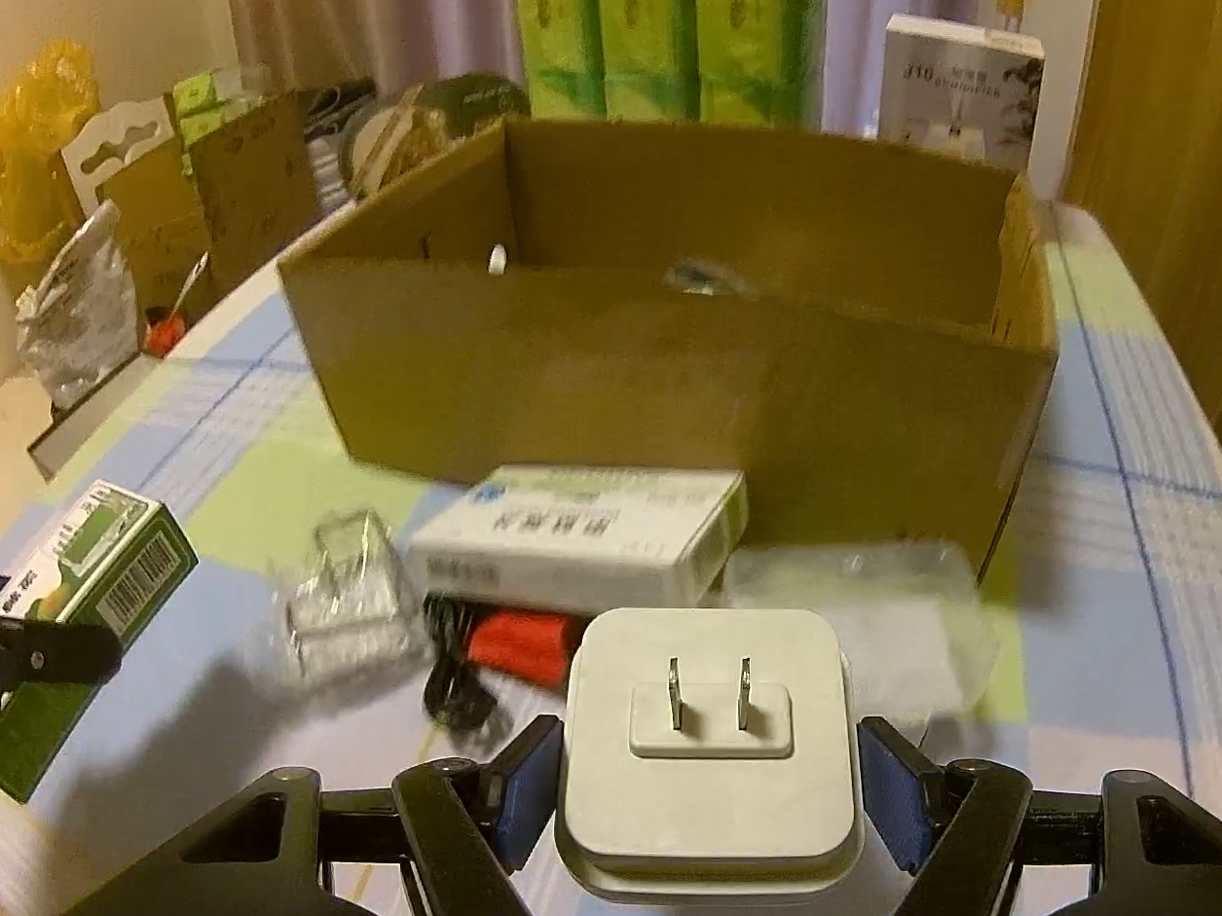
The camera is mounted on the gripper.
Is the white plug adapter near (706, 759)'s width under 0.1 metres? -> Yes
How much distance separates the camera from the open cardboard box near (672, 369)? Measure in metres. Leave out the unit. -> 0.260
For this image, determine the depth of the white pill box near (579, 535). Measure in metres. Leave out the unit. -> 0.258
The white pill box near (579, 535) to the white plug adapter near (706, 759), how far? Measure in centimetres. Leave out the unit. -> 15.2
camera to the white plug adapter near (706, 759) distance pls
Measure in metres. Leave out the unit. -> 0.119
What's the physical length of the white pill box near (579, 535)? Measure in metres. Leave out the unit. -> 0.129
